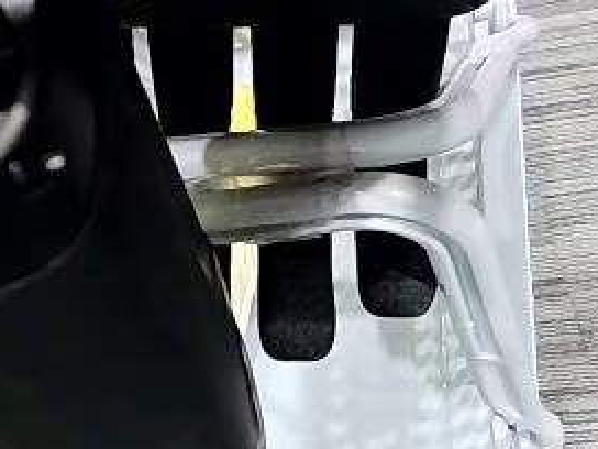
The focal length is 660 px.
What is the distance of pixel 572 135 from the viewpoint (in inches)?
27.15

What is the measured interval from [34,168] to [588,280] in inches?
25.53

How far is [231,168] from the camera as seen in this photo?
0.089m

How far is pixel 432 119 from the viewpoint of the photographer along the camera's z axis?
0.091 meters

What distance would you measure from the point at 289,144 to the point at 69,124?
0.041 m

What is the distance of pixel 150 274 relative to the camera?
61mm

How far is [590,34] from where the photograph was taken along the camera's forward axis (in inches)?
28.94

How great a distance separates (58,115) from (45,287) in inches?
0.57

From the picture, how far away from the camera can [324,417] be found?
44.0cm

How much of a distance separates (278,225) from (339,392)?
14.94 inches

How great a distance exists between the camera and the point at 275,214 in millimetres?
83

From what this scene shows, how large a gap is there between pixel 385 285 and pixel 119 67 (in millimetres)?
86

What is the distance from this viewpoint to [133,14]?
0.069 metres

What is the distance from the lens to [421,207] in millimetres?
84

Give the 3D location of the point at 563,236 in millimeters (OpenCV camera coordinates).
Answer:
(247, 12, 649)

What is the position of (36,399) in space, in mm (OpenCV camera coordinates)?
(-26, 17, 63)

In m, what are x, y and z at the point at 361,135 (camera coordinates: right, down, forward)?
(0.008, -0.012, 0.089)
